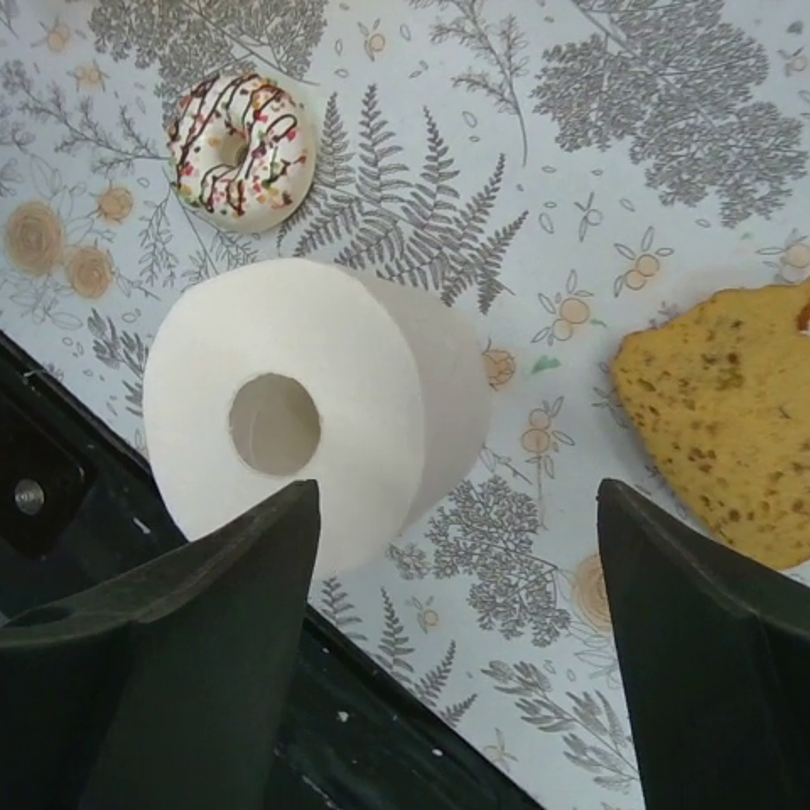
Suppose you trimmed away the left half of the picture. Would most of the doughnut remain?
(1) yes (2) no
2
If a printed copy of the photo were rotated by 180 degrees once, where would the doughnut be, left or right?
(1) left (2) right
2
